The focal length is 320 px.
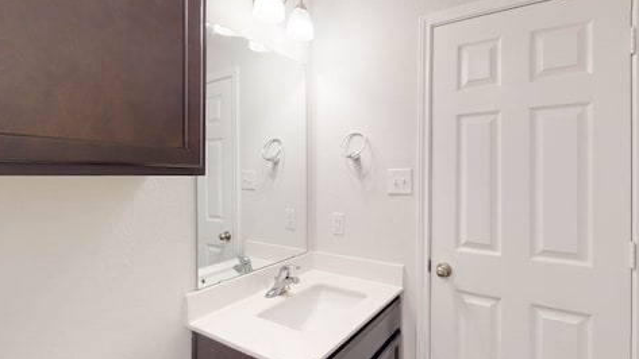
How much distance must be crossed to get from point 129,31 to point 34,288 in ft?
2.20

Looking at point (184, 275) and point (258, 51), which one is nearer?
point (184, 275)

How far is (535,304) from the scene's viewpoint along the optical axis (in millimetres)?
1213

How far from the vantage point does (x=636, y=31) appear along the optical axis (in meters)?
1.02

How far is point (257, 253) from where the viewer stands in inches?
59.1

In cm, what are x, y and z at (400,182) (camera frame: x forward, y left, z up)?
(152, -39, -2)

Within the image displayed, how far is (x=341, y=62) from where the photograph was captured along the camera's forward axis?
1689mm

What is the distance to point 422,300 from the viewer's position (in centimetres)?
147

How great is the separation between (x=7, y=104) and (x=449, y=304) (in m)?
1.54

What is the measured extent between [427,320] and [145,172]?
1.31 meters

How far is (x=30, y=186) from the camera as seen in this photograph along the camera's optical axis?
2.76ft

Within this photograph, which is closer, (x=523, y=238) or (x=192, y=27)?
(x=192, y=27)

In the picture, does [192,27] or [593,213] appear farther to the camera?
[593,213]

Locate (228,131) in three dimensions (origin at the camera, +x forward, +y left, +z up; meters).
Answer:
(1.38, 0.37, 0.20)

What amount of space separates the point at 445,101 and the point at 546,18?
47 centimetres

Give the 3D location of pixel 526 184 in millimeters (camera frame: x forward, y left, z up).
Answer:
(1227, -820, -18)

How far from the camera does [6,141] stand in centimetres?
56

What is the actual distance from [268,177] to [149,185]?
22.4 inches

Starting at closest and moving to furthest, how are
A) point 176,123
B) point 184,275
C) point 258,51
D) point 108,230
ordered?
point 176,123 → point 108,230 → point 184,275 → point 258,51

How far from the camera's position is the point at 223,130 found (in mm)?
1359

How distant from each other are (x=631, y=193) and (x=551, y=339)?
609 mm

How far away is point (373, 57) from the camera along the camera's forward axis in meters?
1.58

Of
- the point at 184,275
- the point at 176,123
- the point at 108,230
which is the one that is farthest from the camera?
the point at 184,275
